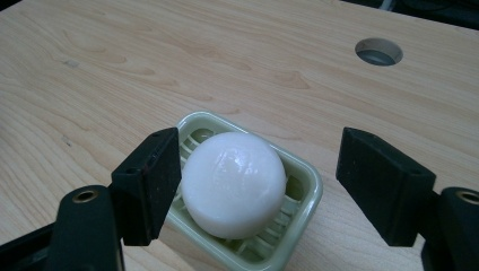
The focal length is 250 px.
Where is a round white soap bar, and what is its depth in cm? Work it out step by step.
Pixel: (233, 182)
Endpoints: (196, 222), (271, 147)
Apparent span = √((271 − 196)² + (222 − 147)²) = 106 px
Physical span ≈ 6.4 cm
Depth = focal length × physical span / apparent span = 250 × 6.4 / 106 = 15.1 cm
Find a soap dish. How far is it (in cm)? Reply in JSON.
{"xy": [260, 252], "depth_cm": 14.8}
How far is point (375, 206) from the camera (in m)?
0.079
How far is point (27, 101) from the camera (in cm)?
27.8
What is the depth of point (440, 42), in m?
0.277
